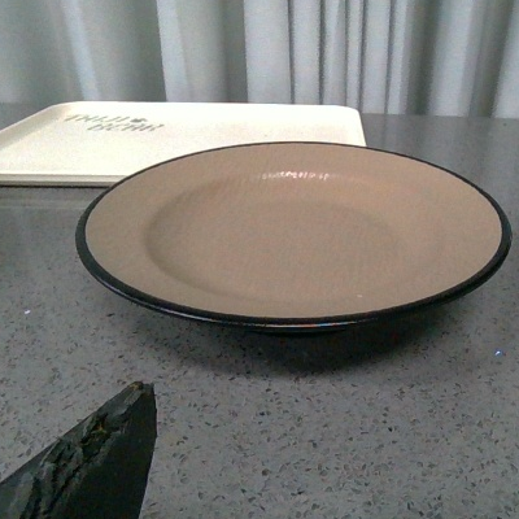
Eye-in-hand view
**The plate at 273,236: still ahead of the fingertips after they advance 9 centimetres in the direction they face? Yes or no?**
yes

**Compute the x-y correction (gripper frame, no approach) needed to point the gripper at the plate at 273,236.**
Go 3.3 centimetres to the left and 6.6 centimetres down.

